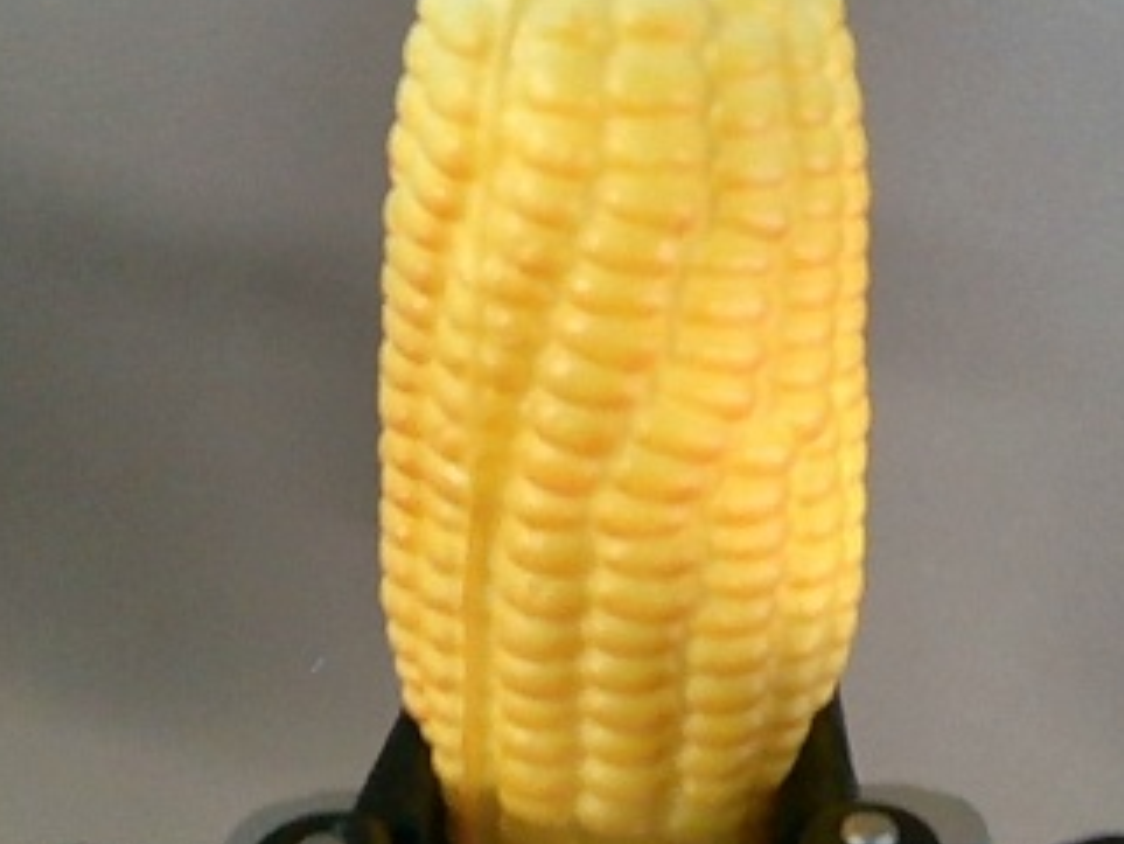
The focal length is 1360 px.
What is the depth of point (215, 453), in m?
0.313
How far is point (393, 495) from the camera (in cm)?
12.2
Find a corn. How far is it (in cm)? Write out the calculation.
Location: (621, 397)
Edges: (383, 292), (863, 292)
Apparent span = 863 - 383 = 480 px
True span ≈ 4.1 cm
Depth = focal length × true span / apparent span = 1360 × 4.1 / 480 = 11.6 cm
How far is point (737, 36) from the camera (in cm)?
10.4
